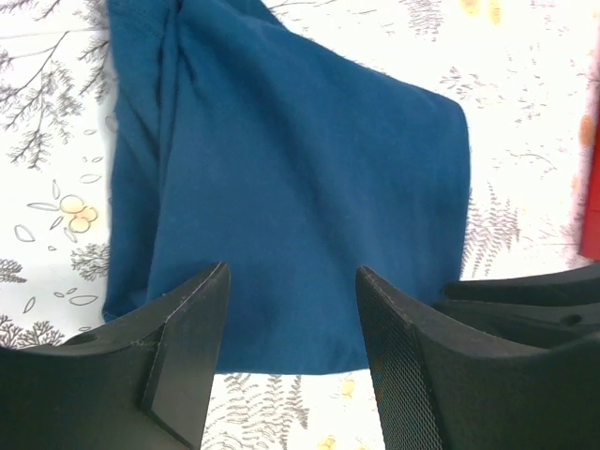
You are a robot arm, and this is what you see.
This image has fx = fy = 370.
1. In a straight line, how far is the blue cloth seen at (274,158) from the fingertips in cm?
6.8cm
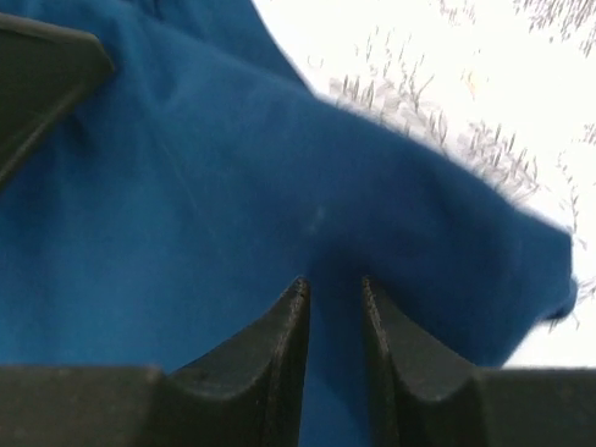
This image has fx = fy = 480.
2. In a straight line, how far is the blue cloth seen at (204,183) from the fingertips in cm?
6.0cm
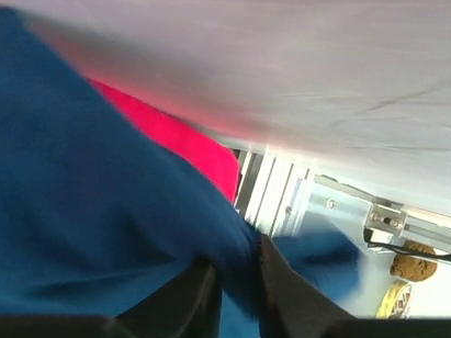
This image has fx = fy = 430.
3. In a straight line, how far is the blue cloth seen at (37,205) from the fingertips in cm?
7.0cm
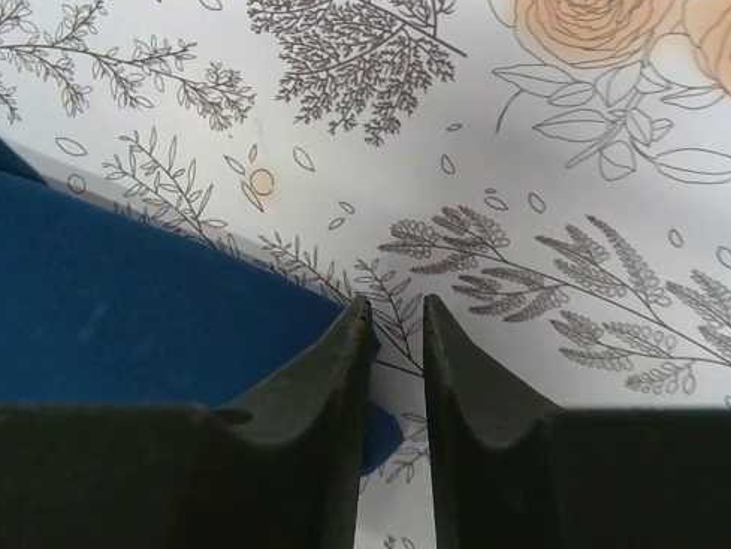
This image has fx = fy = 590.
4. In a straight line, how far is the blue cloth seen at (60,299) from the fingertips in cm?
9.1cm
